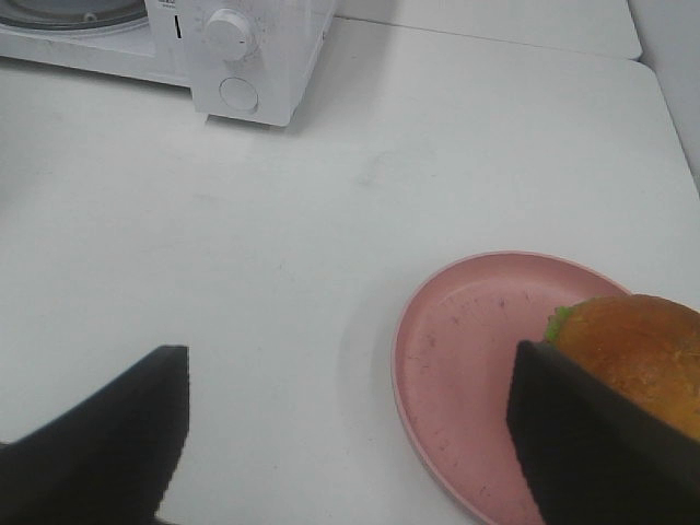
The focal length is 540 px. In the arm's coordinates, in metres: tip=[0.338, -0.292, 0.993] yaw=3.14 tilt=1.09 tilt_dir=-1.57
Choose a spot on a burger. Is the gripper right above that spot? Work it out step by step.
Burger: at (645, 354)
Going straight down, the gripper lands: below the picture
Error right in the picture ≈ 0.155 m
Error up in the picture ≈ 0.085 m
Picture right, in the arm's axes = (cos(yaw), sin(yaw)) = (cos(3.14), sin(3.14)) = (-1.000, 0.002)
Picture up, in the arm's axes = (-sin(yaw), cos(yaw)) = (-0.002, -1.000)
Move = error right · picture right + error up · picture up = 0.155 · (-1.000, 0.002) + 0.085 · (-0.002, -1.000) = (-0.155, -0.085) m
Target = tip + move = (0.338, -0.292) + (-0.155, -0.085) = (0.183, -0.377) m
Distance to move = √((-0.155)² + (-0.085)²) = 0.177 m
Lined up (within 0.02 m)? 0.177 ≥ 0.02, so no
